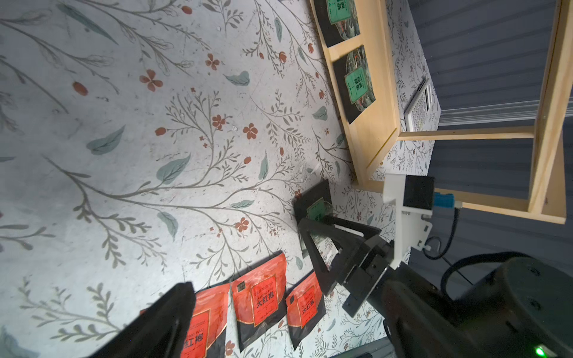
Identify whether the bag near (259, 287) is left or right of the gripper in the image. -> left
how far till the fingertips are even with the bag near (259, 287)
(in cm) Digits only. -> 10
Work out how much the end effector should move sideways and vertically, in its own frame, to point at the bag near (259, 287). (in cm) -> 3 to the left / 13 down
